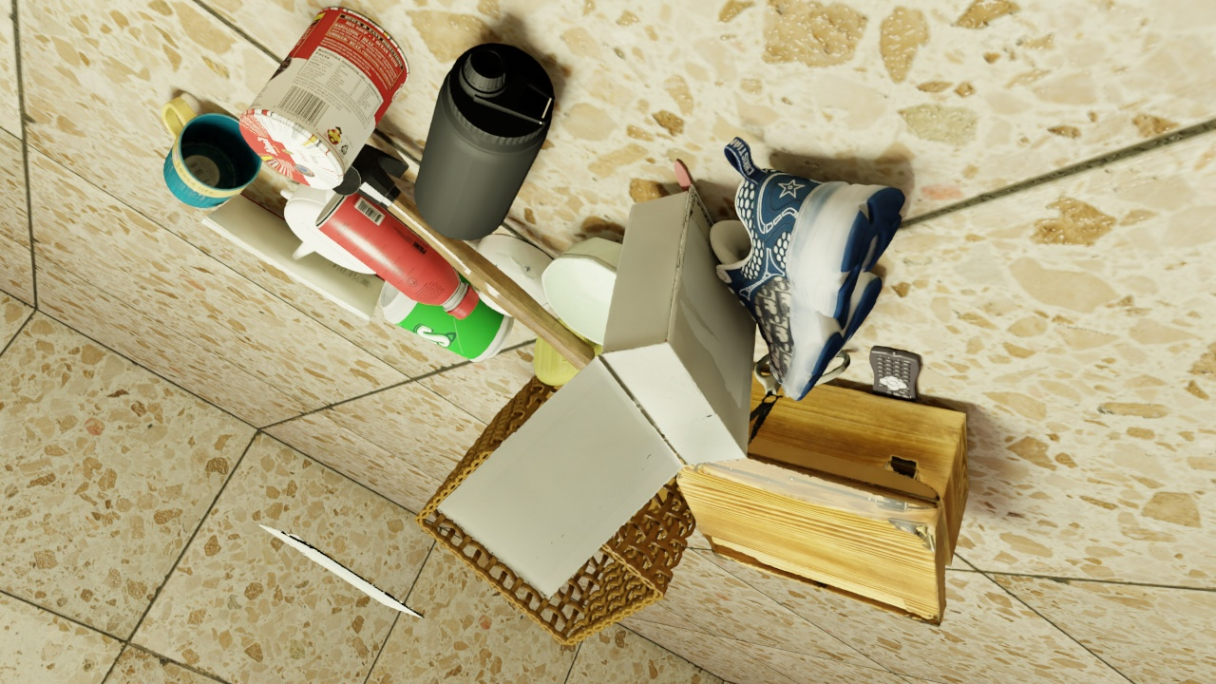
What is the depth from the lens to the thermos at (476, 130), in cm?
69.4
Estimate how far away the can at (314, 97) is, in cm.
70.2
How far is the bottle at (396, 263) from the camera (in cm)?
89.1
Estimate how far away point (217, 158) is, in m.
0.91
